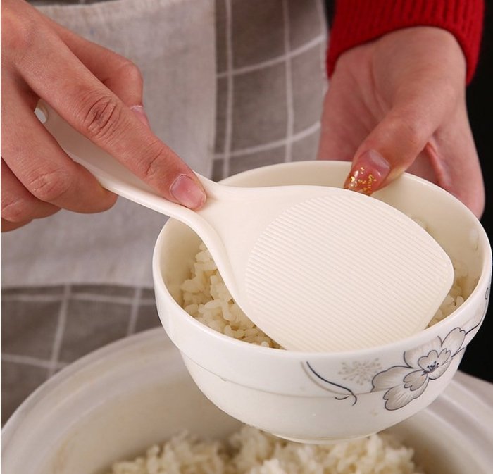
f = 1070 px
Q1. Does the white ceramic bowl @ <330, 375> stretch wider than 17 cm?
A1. Nope

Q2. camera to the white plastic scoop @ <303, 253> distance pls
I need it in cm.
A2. Looks like 38.9 cm.

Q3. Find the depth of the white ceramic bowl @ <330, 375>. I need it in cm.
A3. Roughly 35.9 cm from the viewpoint.

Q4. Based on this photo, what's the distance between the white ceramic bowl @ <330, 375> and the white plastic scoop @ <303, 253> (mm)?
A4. My estimate is 51 mm.

